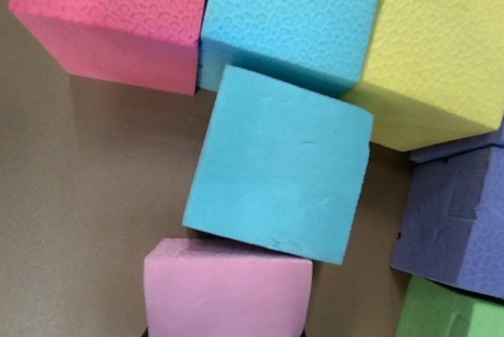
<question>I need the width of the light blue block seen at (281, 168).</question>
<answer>Around 0.059 metres</answer>
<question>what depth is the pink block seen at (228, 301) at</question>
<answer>Around 0.126 metres</answer>
